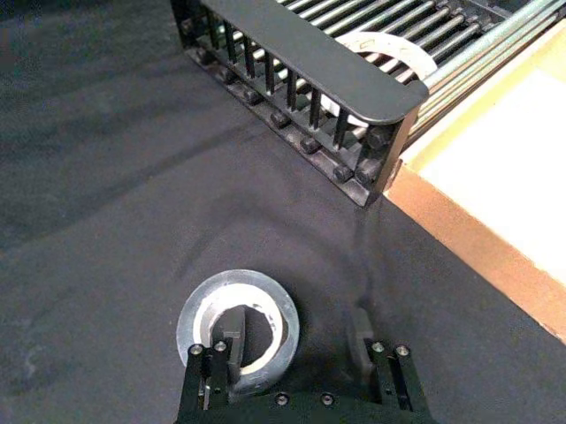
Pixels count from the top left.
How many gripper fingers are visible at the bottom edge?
Two

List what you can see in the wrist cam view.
A roll of tape, a black rack with metal rods and a white ring-shaped item in it, part of a box, and the gripper fingers on a dark surface.

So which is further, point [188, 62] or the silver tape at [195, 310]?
point [188, 62]

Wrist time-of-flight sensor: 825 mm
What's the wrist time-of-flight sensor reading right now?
825 mm

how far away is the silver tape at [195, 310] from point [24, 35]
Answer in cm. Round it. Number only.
31

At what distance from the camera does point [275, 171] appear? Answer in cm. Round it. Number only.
24

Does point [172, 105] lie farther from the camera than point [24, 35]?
no

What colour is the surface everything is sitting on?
It's a dark grey, close to black.

